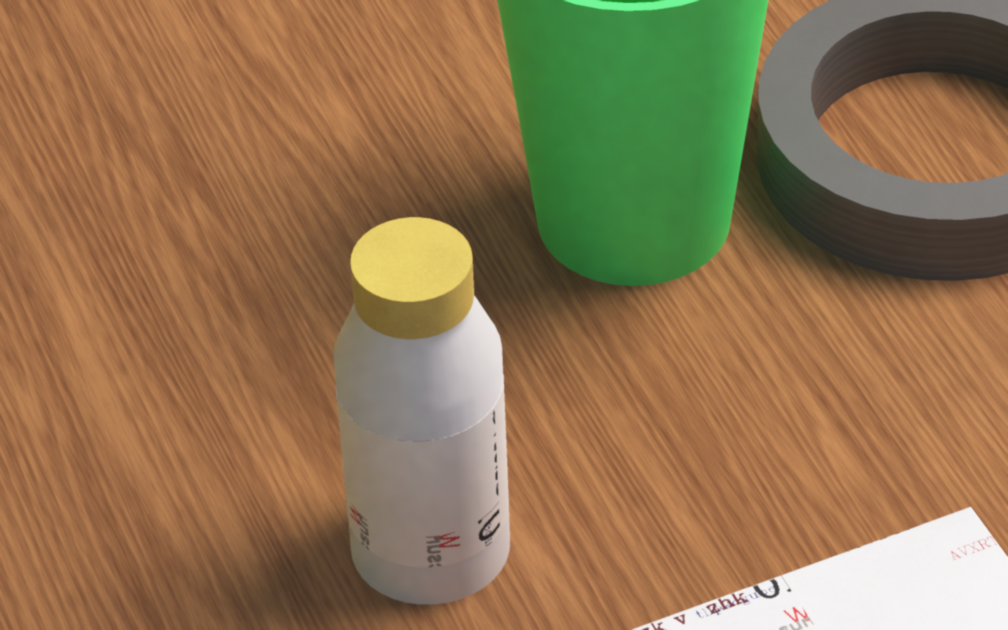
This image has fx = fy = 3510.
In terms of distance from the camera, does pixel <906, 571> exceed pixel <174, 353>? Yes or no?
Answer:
no
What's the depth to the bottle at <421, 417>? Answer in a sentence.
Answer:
The estimated depth of the bottle at <421, 417> from the camera is 87.4 cm.
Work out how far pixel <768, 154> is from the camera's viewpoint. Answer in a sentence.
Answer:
Along the camera's viewing axis, pixel <768, 154> is 102.3 cm out.
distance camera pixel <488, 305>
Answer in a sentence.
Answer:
Relative to the camera, pixel <488, 305> sits at a depth of 100.4 cm.
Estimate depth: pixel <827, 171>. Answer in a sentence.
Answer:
Along the camera's viewing axis, pixel <827, 171> is 100.4 cm out.
